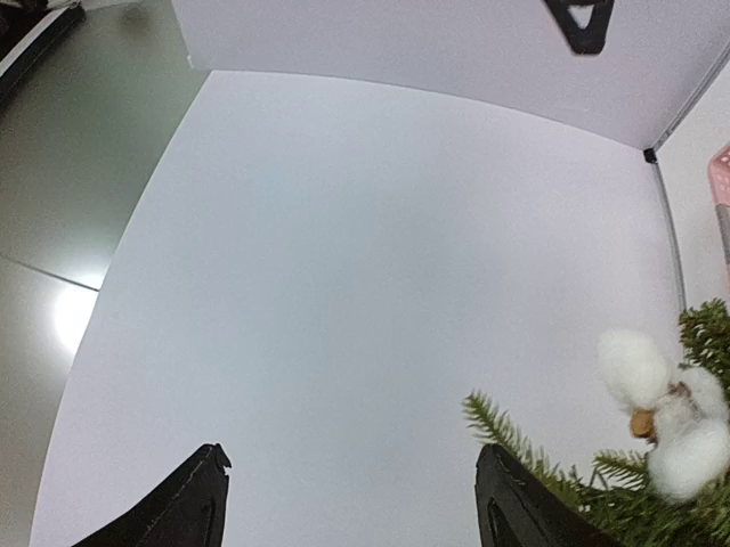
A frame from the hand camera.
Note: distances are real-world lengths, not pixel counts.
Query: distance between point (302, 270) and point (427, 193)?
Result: Around 22.0 cm.
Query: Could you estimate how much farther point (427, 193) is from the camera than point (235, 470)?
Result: 16.2 cm.
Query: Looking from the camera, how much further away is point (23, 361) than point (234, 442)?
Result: Just about 8.3 cm.
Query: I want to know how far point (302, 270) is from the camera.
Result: Point (302, 270) sits about 52.1 cm away.
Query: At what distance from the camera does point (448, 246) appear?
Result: Roughly 53.5 cm.
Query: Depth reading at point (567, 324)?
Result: Looks like 48.6 cm.
